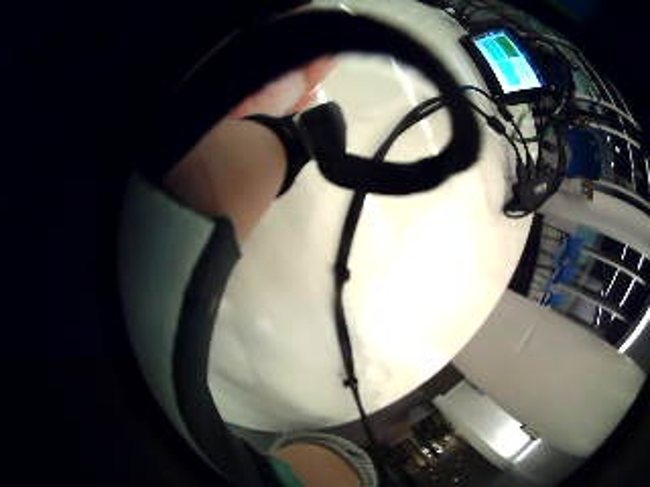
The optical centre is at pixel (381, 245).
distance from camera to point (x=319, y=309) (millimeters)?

Estimated at 132 millimeters.

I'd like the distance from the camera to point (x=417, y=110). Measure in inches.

Close to 4.5 inches.

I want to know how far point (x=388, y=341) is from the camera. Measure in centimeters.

Depth: 17.4 centimeters.

